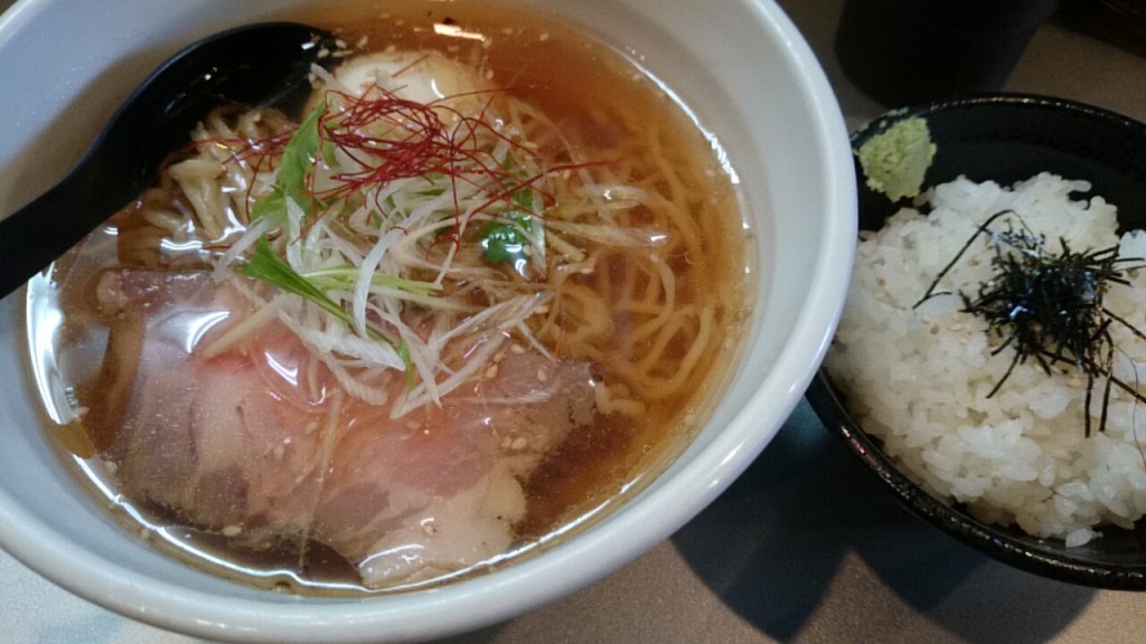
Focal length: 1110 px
The green wasabi dab at [898, 158] is roughly two centimetres across.
The camera is separated from the green herb leaf at [296, 284] by twenty-five centimetres.
Between the sliced pork at [321, 443] and the green wasabi dab at [898, 158], the one lying at greater depth is the green wasabi dab.
The vector from the sliced pork at [321, 443] to the green wasabi dab at [898, 158] has a length of seventeen centimetres.
